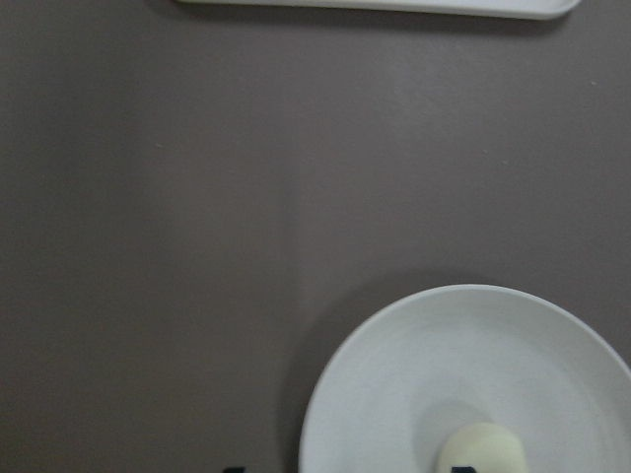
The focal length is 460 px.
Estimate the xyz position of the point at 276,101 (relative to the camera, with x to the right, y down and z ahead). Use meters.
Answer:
(-0.024, -0.085, 0.282)

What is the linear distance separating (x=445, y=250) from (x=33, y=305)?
235mm

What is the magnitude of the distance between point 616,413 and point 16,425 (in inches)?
12.27

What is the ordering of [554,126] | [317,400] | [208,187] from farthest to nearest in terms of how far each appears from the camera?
[554,126] > [208,187] > [317,400]

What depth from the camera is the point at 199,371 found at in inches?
9.82

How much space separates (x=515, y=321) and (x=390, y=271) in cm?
7.1

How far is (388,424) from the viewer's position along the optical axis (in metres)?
0.246

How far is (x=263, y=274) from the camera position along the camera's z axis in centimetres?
26.2

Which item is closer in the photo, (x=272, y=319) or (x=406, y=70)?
(x=272, y=319)

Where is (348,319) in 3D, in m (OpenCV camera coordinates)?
(0.018, 0.046, 0.259)

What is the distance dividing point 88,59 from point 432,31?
0.713ft

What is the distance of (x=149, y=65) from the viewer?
11.10 inches

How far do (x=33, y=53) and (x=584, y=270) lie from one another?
359mm

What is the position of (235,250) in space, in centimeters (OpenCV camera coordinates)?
(-4.6, 0.7, 26.4)

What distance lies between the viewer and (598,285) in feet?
0.897

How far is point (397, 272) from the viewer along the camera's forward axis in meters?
0.267

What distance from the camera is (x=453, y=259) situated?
0.889ft

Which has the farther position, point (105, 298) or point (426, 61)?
point (426, 61)

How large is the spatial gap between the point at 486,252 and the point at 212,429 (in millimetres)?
184

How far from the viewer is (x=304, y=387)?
0.817 ft

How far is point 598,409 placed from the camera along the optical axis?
238mm

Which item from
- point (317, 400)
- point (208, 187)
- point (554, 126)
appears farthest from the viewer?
point (554, 126)

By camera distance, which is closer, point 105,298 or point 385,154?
point 105,298
